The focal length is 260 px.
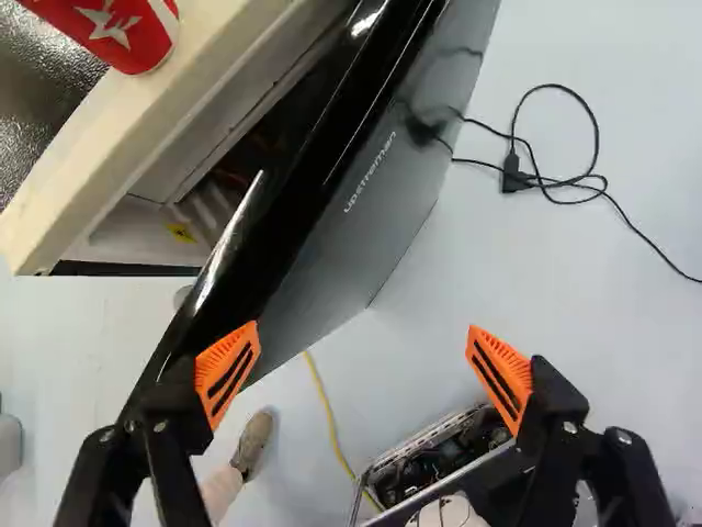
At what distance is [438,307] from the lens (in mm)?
900

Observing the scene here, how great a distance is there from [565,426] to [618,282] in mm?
1011

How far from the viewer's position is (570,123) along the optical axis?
2.741 feet

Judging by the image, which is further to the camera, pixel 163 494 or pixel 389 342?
pixel 389 342

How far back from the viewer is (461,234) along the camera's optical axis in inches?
35.21

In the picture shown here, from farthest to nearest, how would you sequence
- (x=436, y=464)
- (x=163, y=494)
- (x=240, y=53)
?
(x=436, y=464), (x=240, y=53), (x=163, y=494)

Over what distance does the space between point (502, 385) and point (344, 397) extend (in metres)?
0.905

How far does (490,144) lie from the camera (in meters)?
0.878

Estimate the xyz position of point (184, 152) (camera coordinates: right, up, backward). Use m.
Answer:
(-0.193, 0.133, -0.283)

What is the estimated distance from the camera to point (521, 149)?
861mm

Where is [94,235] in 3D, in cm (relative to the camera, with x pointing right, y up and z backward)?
(-23.6, 3.5, -22.7)

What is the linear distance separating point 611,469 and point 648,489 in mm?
14

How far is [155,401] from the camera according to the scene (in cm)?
10.7

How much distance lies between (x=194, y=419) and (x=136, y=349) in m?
1.363

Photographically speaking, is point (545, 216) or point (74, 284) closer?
point (545, 216)

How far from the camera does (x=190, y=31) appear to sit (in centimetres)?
15.9

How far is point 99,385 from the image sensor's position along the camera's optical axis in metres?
1.146
